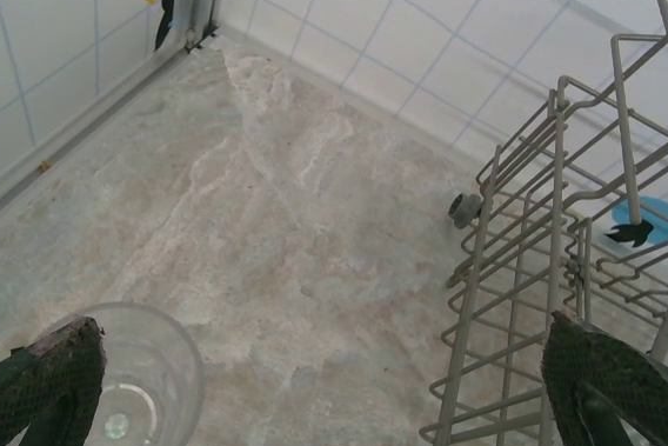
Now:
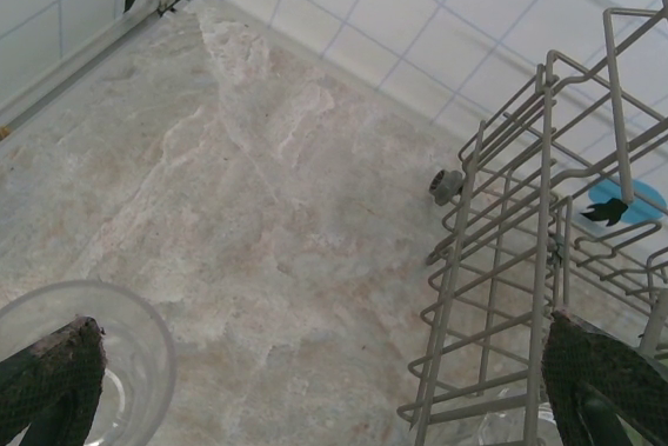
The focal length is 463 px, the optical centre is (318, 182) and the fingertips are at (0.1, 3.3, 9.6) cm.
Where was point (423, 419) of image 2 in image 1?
[444, 439]
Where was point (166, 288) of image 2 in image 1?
[195, 311]
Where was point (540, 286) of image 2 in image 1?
[554, 303]
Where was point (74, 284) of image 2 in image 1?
[109, 306]
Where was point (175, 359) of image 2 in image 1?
[203, 379]
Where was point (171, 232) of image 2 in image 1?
[199, 257]
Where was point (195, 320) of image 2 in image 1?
[222, 342]
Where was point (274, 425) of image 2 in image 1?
[299, 445]
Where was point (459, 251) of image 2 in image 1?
[477, 272]
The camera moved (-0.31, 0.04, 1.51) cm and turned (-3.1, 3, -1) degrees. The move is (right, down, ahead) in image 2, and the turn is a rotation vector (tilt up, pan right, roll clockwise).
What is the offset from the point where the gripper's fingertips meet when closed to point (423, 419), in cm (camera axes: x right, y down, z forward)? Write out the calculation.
Same point in image 1: (444, 439)
Lens distortion: small
Corrected for the turn = (444, 439) rotated by (3.1, -3, 1) degrees = (411, 406)
Shift in y = 406 - 419 = -13 px
Pixels from centre = 406 - 182 = 224 px
Depth = (focal length * move down - pixels from centre * move ahead) / shift = (463 * 0.04 - 224 * 1.51) / (-13) = (18.52 - 338.24) / (-13) = -319.72 / (-13) = 24.6 cm
Right of the camera: about 5.7 cm
Down from the camera: about 12.7 cm
Offset = (right, down, depth) - fingertips = (5.7, 12.7, 24.6) - (0.1, 3.3, 9.6) = (5.6, 9.4, 15.0) cm
Would the fingertips close on that exact spot? no
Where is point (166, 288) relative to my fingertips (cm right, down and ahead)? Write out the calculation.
Same point in image 1: (195, 311)
Lens distortion: small
Corrected for the turn = (195, 311) rotated by (3.1, -3, 1) degrees = (168, 284)
Shift in y = 284 - 288 = -4 px, too small to triangulate
Depth: about 31.2 cm
Right of the camera = (x - centre x) * depth / focal length = (166 - 318) * 31.2 / 463 = -10.2 cm
Down from the camera = (y - centre y) * depth / focal length = (288 - 182) * 31.2 / 463 = 7.1 cm
Offset = (right, down, depth) - fingertips = (-10.2, 7.1, 31.2) - (0.1, 3.3, 9.6) = (-10.3, 3.8, 21.6) cm
Would the fingertips close on that exact spot? no
